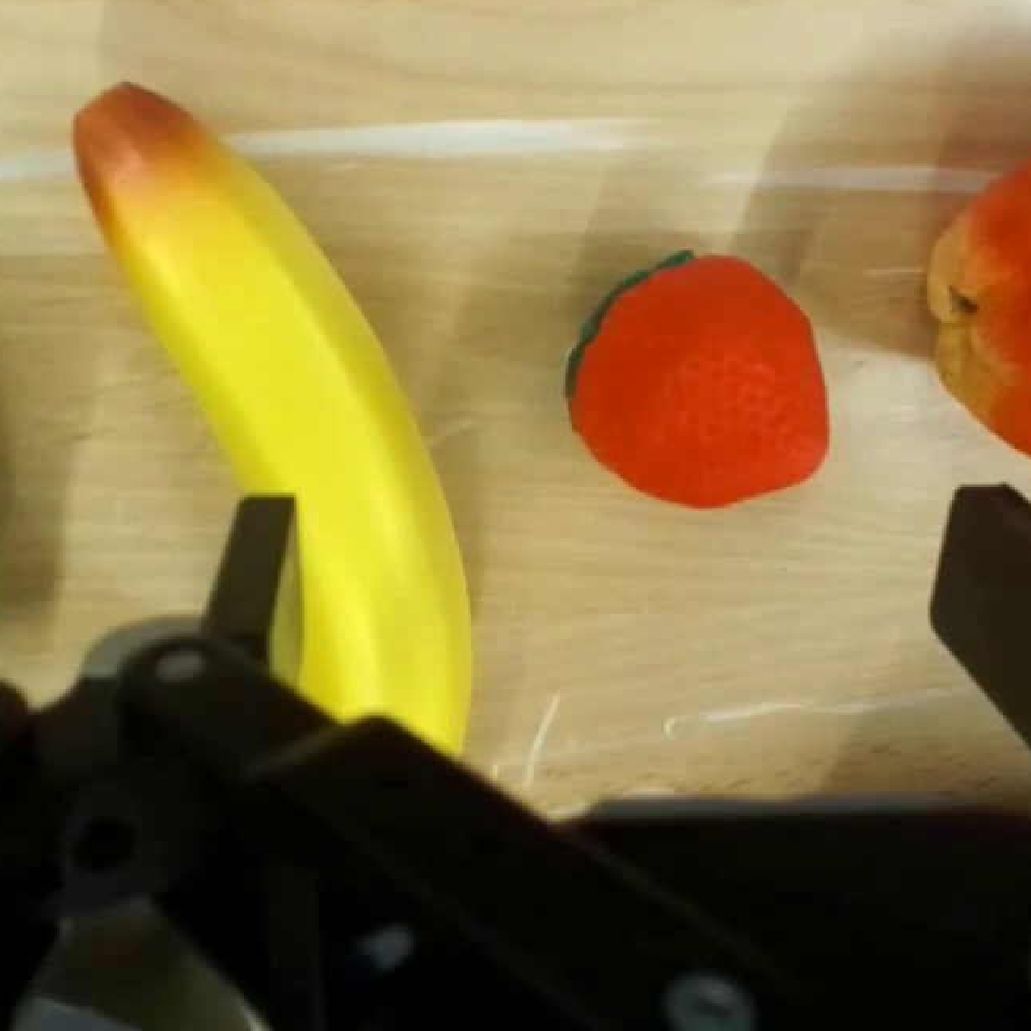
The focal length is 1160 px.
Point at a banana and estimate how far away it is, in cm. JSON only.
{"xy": [252, 312], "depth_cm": 18.3}
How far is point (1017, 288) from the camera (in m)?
0.20
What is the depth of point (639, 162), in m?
0.22
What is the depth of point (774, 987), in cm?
6.8
